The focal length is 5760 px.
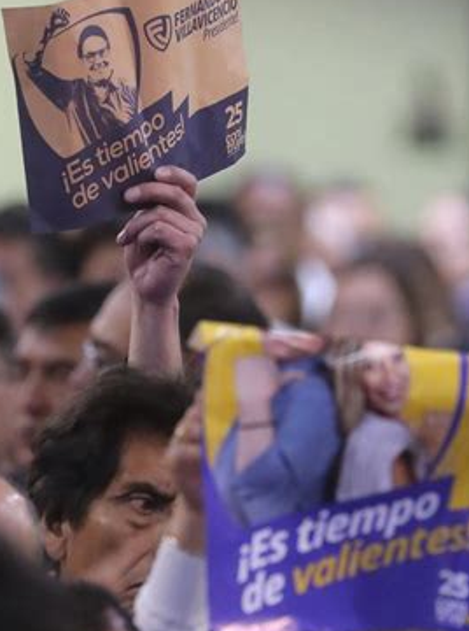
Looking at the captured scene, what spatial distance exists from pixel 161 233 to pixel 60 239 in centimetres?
1127

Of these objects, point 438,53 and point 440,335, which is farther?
point 438,53

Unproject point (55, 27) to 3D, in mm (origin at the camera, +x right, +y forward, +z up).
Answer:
(-233, 7492, 374)

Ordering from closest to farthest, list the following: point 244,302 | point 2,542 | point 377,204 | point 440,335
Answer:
1. point 2,542
2. point 244,302
3. point 440,335
4. point 377,204

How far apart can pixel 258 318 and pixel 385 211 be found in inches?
968

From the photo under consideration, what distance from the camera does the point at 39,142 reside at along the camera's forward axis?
24.8 feet

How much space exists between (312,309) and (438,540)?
1600 centimetres

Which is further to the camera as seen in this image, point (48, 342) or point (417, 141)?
point (417, 141)

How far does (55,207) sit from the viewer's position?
24.8 ft

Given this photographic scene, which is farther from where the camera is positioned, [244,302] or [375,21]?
[375,21]

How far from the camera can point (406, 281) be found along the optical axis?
16579mm

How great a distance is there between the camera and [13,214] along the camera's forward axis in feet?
66.4

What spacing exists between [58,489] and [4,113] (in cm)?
2563

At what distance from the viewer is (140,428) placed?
25.1 feet

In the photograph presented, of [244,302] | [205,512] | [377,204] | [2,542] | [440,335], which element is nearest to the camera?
[2,542]

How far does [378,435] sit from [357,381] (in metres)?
0.07

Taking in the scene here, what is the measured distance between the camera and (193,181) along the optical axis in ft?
25.1

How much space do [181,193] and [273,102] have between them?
2663 cm

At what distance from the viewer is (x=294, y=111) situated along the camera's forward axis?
113ft

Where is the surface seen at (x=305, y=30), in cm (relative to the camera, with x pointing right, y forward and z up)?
(43, 3469, 171)

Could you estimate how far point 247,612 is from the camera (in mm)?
6648

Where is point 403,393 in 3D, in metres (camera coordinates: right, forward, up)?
(0.20, 6.92, -0.09)

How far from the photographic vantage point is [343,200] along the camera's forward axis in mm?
30559
